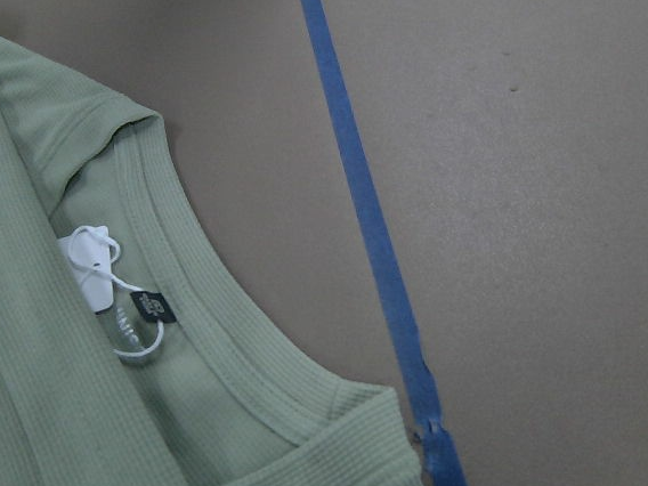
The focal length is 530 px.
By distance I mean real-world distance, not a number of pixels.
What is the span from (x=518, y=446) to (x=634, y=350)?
5.1 centimetres

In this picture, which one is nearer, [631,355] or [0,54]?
[631,355]

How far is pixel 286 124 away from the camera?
9.38 inches

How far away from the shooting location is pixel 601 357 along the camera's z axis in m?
0.17

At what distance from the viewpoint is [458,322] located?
187 millimetres

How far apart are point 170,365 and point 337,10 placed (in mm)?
190

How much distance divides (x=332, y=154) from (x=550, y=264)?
0.318 ft

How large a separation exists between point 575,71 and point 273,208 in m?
0.14

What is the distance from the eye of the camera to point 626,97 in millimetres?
219

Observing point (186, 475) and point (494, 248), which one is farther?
point (494, 248)

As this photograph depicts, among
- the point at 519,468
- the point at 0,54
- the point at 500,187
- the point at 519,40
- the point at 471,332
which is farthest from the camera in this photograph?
the point at 0,54

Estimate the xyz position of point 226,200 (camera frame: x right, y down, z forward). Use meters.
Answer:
(-0.042, -0.018, 0.225)

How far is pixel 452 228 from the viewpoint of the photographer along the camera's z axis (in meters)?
0.20

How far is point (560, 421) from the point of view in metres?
0.17

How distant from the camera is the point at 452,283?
7.62 inches

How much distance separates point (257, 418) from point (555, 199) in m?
0.14

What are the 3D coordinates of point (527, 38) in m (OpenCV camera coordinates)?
(0.093, -0.093, 0.241)

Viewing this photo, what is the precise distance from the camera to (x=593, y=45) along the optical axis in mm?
234

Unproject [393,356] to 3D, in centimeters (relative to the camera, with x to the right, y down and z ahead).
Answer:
(2.4, 3.9, 18.4)

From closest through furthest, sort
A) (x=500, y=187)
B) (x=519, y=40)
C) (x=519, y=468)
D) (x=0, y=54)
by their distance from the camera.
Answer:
(x=519, y=468) → (x=500, y=187) → (x=519, y=40) → (x=0, y=54)

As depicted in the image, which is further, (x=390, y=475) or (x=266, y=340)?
(x=266, y=340)

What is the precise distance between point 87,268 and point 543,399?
179mm

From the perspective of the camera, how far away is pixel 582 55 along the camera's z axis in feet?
0.76
